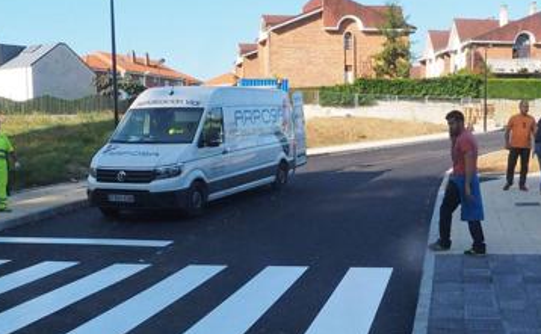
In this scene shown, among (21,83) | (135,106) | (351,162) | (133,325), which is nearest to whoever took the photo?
(133,325)

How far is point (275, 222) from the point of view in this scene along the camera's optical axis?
12.8 m

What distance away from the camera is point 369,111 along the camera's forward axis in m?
52.0

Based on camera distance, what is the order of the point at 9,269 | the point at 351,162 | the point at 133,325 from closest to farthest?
the point at 133,325 → the point at 9,269 → the point at 351,162

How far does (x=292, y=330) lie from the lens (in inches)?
264

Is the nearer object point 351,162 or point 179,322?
point 179,322

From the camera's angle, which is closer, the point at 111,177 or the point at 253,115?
the point at 111,177

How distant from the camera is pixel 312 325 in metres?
6.85

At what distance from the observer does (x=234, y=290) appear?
8.20 m

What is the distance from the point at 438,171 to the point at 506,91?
3967cm

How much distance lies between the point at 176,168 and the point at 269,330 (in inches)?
260

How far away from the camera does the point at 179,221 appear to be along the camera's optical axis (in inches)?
522

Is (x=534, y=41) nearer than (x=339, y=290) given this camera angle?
No

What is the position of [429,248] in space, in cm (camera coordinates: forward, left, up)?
(971, -197, -101)

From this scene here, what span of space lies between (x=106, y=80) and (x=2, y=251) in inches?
2258

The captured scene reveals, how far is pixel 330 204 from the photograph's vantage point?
1494 cm

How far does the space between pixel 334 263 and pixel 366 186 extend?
8681 mm

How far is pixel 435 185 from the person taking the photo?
18.1 metres

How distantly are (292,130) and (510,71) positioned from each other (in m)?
50.4

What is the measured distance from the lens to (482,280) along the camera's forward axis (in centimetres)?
794

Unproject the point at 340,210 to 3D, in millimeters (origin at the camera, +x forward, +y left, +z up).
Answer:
(14081, -1253, -782)

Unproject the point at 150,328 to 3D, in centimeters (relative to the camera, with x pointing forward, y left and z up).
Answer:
(685, 104, -140)

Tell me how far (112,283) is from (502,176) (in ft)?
40.3
